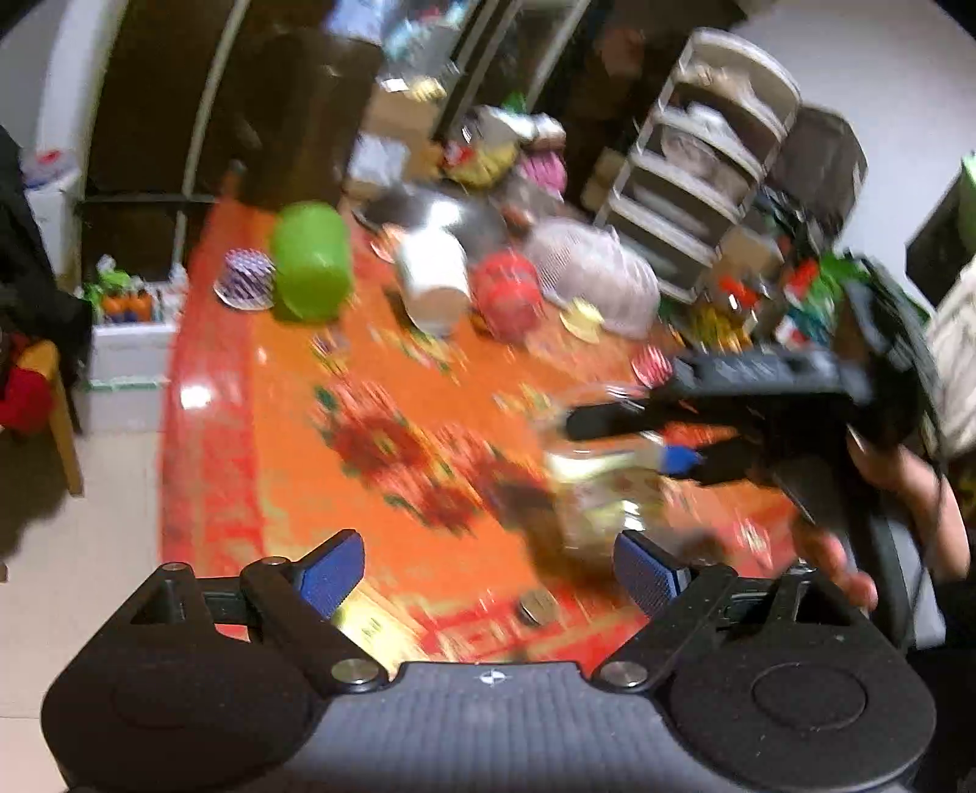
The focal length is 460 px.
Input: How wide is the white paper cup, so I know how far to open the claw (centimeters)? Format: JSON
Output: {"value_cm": 5.5}
